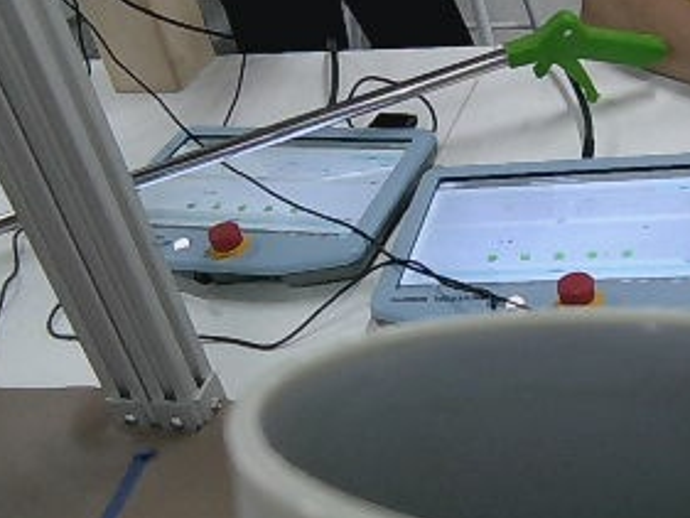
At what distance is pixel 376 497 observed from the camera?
0.14 meters

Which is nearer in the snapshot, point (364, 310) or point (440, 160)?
point (364, 310)

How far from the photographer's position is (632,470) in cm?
15.0

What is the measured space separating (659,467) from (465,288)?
2.469 feet

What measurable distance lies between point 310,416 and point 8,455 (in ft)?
2.21

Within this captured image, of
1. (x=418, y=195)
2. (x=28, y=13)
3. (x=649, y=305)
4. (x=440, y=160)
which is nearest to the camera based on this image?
(x=28, y=13)

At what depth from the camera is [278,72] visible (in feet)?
4.56

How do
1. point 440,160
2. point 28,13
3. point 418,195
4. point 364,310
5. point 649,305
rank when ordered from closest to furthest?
point 28,13, point 649,305, point 364,310, point 418,195, point 440,160

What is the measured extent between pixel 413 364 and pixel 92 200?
517mm

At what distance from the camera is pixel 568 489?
0.498 ft

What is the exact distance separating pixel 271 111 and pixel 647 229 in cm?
53.9

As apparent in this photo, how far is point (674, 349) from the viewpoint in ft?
0.47

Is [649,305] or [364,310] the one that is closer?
[649,305]

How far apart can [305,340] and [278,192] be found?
0.634 ft

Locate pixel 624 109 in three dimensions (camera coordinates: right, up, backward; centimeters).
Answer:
(28.3, 15.3, -112.7)

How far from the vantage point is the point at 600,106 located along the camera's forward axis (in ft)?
3.75

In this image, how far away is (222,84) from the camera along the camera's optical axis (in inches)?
54.82

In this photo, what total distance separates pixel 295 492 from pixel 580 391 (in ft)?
0.20

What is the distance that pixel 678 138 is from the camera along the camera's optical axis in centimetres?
105.8

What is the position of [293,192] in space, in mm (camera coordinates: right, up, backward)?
(-47, 63, -1091)

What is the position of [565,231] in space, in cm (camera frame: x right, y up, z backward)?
(18.3, 2.3, -93.2)

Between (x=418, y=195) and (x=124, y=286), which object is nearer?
(x=124, y=286)

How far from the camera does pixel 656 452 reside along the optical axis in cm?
14.9
